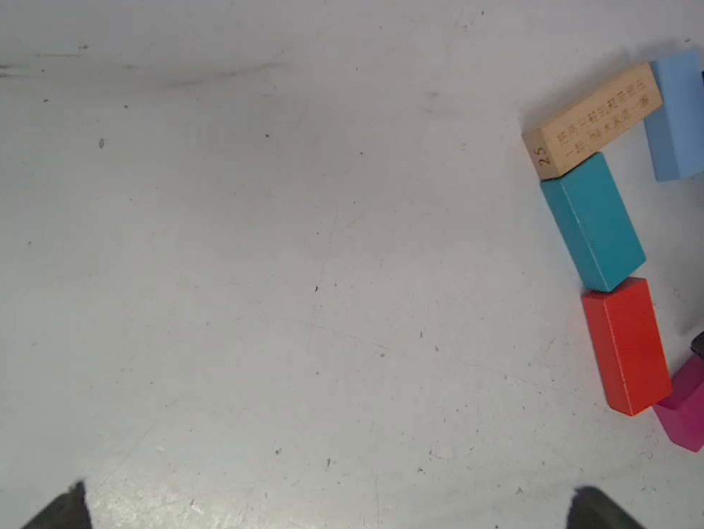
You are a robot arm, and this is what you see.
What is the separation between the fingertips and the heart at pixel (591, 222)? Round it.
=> roughly 8 inches
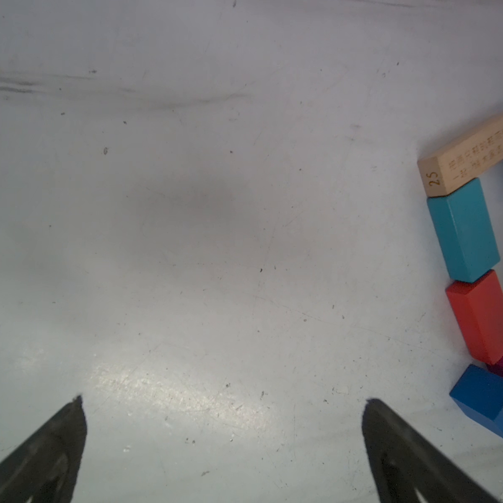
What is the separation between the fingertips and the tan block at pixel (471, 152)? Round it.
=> roughly 8 inches
